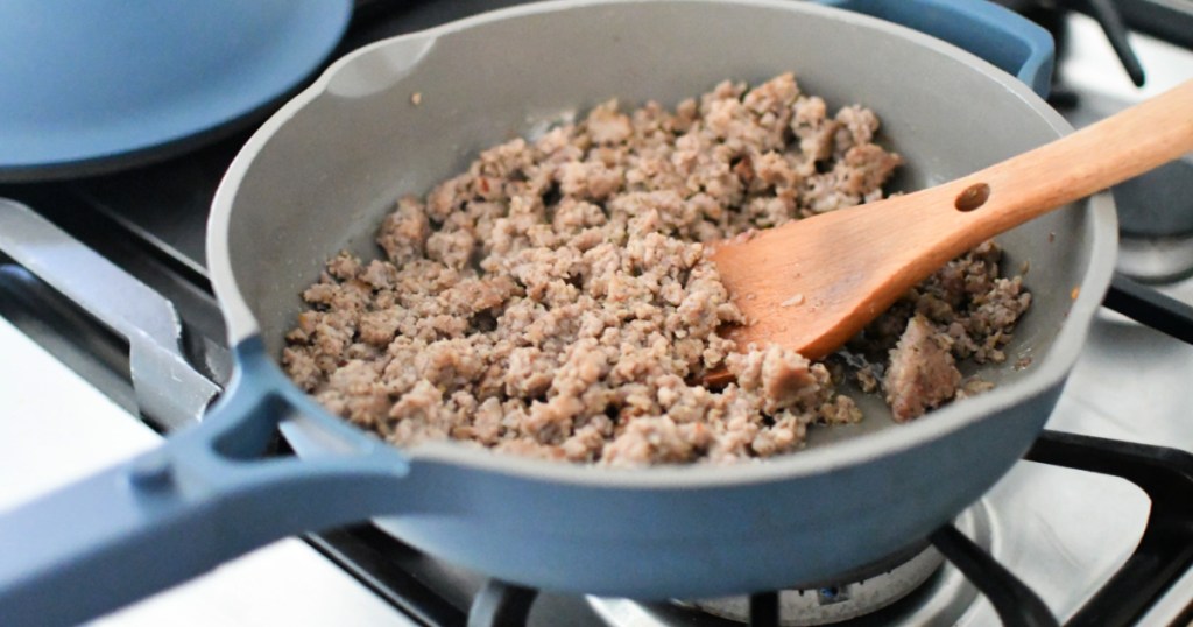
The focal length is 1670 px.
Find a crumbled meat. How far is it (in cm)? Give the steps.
Location: (628, 289)
Edges: (288, 337), (997, 253)
Size in the image = √((997 - 288)² + (337 - 253)²) = 714 px
Actual size ≈ 20.4 cm
Depth = focal length · actual size / size in the image = 1670 · 20.4 / 714 = 47.7 cm
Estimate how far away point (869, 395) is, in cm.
46.5
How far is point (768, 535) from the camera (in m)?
0.368
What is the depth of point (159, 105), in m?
0.509
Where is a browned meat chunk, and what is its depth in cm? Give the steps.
Location: (920, 371)
Edges: (910, 418), (931, 323)
Size in the image = √((931 - 910)² + (418 - 323)²) = 97 px
Actual size ≈ 2.6 cm
Depth = focal length · actual size / size in the image = 1670 · 2.6 / 97 = 44.8 cm
